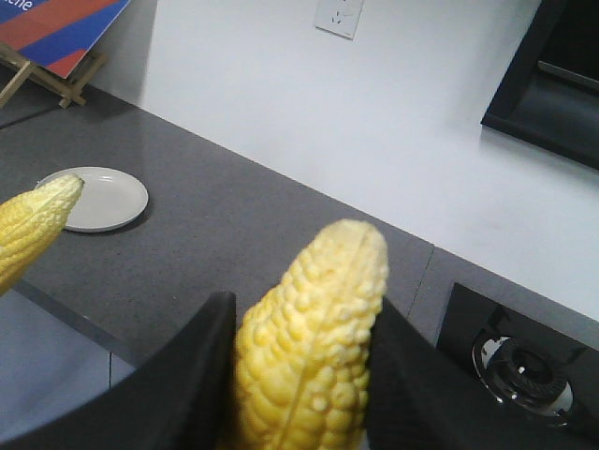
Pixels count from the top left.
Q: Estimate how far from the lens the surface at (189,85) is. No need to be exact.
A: about 116 cm
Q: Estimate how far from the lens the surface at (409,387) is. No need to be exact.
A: about 8 cm
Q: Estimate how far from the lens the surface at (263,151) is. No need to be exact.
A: about 115 cm
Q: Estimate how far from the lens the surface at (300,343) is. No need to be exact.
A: about 10 cm
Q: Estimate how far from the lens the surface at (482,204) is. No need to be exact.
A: about 98 cm
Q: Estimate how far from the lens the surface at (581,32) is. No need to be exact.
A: about 74 cm
